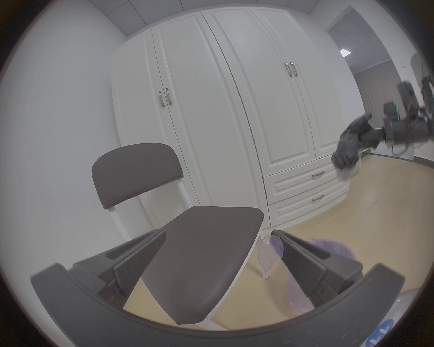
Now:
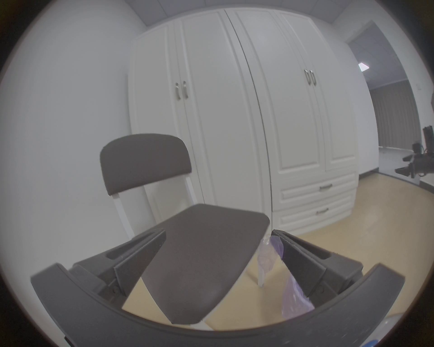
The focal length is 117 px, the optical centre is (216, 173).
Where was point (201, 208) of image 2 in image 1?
[197, 210]
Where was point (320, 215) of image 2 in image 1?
[316, 203]
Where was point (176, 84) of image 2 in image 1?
[159, 92]
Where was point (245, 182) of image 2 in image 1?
[237, 180]
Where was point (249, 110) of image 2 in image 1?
[233, 109]
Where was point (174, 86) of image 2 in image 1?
[157, 94]
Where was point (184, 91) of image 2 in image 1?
[167, 97]
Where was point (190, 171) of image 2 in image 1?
[182, 176]
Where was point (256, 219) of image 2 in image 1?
[252, 214]
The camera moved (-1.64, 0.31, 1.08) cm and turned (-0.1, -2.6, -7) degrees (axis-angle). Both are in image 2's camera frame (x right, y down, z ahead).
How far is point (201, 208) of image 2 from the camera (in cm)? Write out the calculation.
In image 1: (197, 210)
Lens distortion: small
Corrected for the turn = (197, 210) rotated by (0.1, 2.6, 7) degrees = (198, 207)
Parallax in x = 198 - 201 = -3 px, too small to triangulate
Depth by eye ≈ 50.8 cm
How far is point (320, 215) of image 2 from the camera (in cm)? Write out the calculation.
In image 1: (316, 203)
Lens distortion: too large to triangulate
Depth by eye ≈ 63.9 cm
